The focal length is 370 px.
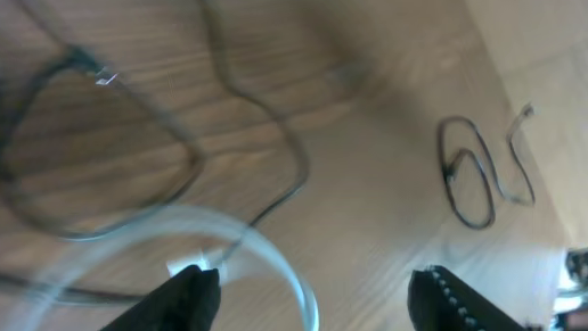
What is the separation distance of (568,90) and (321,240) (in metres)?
0.663

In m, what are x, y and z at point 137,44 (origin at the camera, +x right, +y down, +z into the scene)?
(-0.103, -0.080, 0.247)

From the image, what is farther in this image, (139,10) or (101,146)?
(139,10)

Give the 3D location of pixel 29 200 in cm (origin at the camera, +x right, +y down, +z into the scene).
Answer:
(-13.0, 1.7, 18.9)

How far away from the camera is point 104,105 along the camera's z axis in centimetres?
22.3

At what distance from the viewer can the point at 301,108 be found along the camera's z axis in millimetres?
333

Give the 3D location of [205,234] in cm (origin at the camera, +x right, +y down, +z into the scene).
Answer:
(-5.7, 4.5, 24.4)

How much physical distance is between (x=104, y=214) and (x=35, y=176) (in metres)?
0.037

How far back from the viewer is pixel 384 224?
36.7 cm

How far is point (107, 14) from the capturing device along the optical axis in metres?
0.239

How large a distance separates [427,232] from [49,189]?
0.359 meters

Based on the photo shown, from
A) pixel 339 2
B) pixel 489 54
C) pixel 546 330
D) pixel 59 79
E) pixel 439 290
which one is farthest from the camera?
pixel 489 54

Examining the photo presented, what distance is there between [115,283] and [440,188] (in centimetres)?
38.3

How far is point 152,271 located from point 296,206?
12.0cm

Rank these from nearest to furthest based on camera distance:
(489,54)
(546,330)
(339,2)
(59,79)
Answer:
1. (59,79)
2. (339,2)
3. (546,330)
4. (489,54)

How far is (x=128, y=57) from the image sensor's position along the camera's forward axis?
9.47 inches

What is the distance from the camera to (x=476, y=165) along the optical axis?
555 millimetres

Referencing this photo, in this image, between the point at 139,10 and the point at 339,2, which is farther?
the point at 339,2

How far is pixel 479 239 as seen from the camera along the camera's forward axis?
496 mm

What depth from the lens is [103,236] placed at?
0.206m

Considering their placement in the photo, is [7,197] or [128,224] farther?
[128,224]

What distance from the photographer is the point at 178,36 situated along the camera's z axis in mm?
268
